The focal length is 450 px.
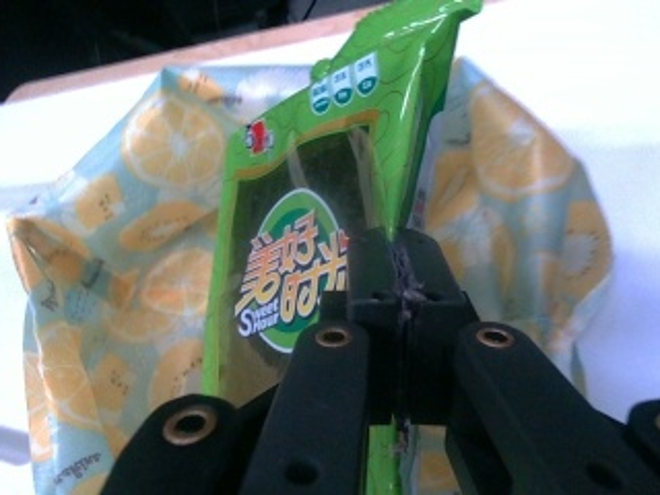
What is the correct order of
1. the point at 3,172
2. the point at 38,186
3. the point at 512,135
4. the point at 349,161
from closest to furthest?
1. the point at 349,161
2. the point at 512,135
3. the point at 38,186
4. the point at 3,172

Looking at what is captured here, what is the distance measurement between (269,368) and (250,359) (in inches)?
0.65

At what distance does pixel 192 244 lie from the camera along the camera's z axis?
27.1 centimetres

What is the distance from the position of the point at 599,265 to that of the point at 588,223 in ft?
0.074

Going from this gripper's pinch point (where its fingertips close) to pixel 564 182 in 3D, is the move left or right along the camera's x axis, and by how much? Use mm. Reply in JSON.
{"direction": "right", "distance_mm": 73}

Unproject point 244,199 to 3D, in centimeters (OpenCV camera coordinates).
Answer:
(-3.5, -2.0, 18.7)

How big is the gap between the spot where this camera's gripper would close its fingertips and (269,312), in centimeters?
5.7

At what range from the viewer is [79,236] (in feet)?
0.745

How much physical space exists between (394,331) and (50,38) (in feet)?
5.562

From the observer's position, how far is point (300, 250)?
5.88 inches

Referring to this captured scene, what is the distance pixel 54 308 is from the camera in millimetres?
195

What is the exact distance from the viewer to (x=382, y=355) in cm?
7.9

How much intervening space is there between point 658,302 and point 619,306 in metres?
0.016

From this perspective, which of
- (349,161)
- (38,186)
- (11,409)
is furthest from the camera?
(38,186)

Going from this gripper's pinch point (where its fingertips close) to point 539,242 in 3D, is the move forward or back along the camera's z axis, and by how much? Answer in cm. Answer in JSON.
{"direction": "forward", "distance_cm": 4.6}

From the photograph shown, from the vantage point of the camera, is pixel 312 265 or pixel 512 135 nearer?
pixel 312 265

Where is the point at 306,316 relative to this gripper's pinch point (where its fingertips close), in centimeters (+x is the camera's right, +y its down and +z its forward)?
(-1.9, 1.4, 2.1)

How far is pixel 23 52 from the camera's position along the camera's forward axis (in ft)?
4.297

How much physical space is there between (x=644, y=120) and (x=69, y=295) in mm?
317

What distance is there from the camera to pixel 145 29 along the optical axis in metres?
1.523

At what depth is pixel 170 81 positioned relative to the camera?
0.213 meters

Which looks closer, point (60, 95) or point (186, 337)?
point (186, 337)

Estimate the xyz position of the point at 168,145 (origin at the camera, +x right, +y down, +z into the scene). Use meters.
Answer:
(-0.078, -0.050, 0.219)

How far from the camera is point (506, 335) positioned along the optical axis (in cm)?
7.1

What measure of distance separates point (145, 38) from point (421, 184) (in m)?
1.726

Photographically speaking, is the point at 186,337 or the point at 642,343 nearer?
the point at 642,343

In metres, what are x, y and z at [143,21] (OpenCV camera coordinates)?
(-0.618, -0.750, 1.496)
